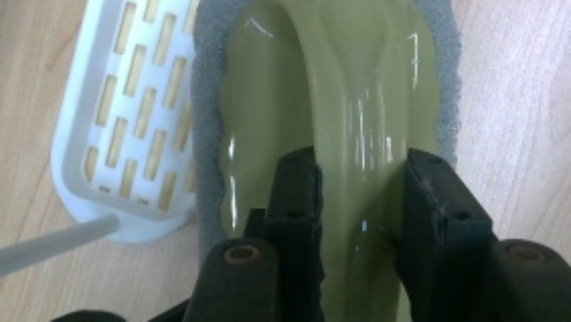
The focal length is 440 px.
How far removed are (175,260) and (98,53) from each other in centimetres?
9.6

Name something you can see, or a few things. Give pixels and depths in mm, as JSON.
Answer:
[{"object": "white slotted tray", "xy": [126, 82], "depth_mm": 192}, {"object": "pale green scrubber", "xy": [335, 61], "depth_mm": 97}]

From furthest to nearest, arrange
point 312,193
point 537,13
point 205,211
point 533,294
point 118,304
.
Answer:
point 118,304, point 537,13, point 205,211, point 312,193, point 533,294

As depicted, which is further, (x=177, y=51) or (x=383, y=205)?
(x=177, y=51)

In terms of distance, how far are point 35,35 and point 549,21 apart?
226mm

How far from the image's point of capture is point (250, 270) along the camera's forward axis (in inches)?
2.74

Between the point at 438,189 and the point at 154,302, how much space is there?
0.547 ft

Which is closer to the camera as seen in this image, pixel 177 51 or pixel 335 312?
pixel 335 312

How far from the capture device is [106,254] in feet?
0.69

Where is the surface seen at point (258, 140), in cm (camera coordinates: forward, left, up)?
(11.8, 0.7, 0.5)

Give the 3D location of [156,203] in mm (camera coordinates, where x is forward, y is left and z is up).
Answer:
(192, 55, -18)

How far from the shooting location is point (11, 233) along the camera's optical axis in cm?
21.8

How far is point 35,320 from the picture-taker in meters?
0.22

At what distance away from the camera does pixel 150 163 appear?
0.19 metres

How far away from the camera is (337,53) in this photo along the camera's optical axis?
97 millimetres

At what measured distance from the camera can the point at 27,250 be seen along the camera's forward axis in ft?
0.43

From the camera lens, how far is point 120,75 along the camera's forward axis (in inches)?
7.56

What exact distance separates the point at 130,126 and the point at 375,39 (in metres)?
0.13
